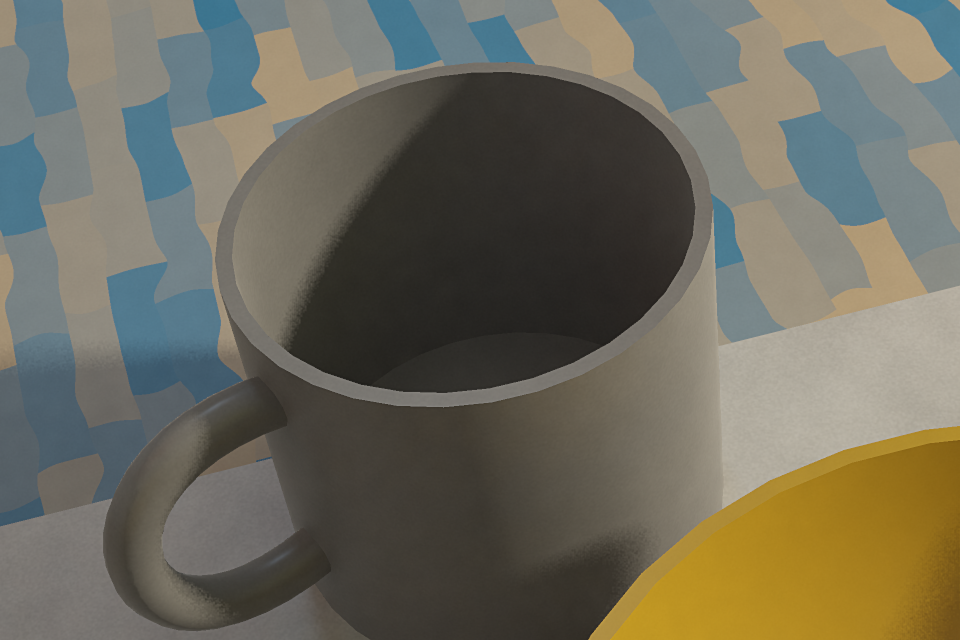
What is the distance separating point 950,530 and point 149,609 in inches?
5.43

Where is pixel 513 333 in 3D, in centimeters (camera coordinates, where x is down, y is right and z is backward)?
(0.3, 0.7, -39.8)

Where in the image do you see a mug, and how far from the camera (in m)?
(447,294), 0.387 m

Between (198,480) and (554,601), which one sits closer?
(554,601)

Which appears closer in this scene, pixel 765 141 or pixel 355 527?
pixel 355 527

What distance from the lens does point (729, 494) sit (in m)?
0.36

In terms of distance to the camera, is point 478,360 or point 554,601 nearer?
point 554,601

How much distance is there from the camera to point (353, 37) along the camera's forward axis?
0.49 m

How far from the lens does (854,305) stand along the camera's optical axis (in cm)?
39.7

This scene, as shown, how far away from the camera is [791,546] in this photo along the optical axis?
306 millimetres

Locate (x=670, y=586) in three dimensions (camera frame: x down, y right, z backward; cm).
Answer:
(4.3, 3.0, -29.3)

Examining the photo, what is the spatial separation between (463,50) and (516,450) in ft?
0.66

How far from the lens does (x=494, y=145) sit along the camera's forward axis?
359 mm

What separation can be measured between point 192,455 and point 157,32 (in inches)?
8.75

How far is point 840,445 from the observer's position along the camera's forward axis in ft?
1.22

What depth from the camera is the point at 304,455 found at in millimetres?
316

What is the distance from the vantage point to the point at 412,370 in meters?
0.39

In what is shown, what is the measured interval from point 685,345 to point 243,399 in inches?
2.94
